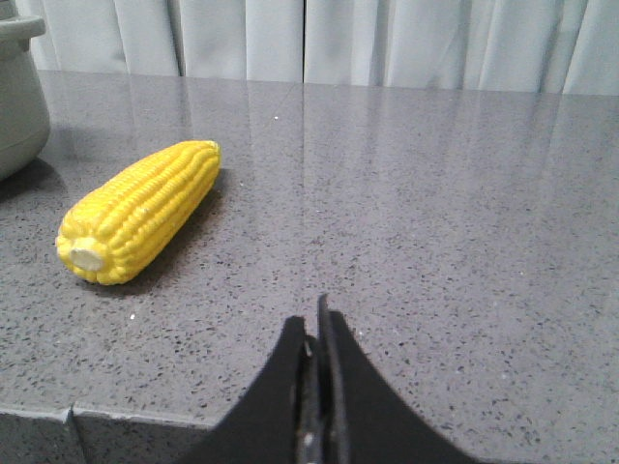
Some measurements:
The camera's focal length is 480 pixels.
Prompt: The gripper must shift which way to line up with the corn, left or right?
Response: left

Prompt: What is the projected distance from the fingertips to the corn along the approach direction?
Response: 12.9 cm

